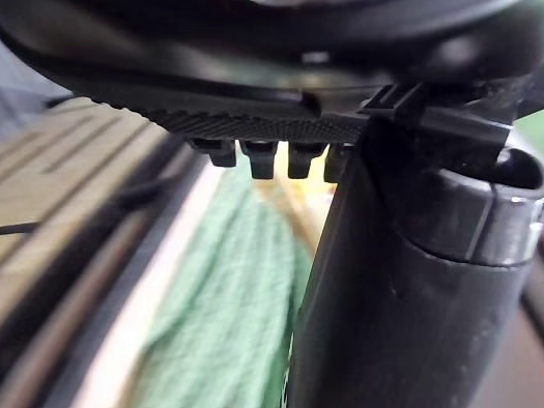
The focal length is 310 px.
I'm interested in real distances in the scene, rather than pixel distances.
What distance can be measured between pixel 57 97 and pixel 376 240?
1.12m

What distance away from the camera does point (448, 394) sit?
0.06 metres

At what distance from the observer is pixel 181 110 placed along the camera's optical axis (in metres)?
0.06

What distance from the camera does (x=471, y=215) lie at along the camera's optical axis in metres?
0.04

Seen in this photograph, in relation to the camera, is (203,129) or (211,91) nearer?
(211,91)

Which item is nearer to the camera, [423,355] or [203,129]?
[423,355]

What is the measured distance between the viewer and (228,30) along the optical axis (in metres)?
0.04

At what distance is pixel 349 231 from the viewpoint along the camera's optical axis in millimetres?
61

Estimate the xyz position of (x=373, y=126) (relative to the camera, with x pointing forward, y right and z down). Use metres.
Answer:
(0.059, 0.020, -0.015)

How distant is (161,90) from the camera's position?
0.05m

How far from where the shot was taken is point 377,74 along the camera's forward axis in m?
0.04

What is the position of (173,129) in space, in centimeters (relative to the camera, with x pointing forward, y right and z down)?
(7.8, -2.4, -1.8)

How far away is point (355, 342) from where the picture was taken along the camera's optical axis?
0.204 ft

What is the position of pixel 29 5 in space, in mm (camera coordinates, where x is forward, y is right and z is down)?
(44, -32, -26)

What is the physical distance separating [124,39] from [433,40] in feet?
0.14

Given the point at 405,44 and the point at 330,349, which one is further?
the point at 330,349

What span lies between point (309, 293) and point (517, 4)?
0.07 m

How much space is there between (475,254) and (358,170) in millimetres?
25

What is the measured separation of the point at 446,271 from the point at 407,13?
0.128ft

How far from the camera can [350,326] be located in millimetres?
63
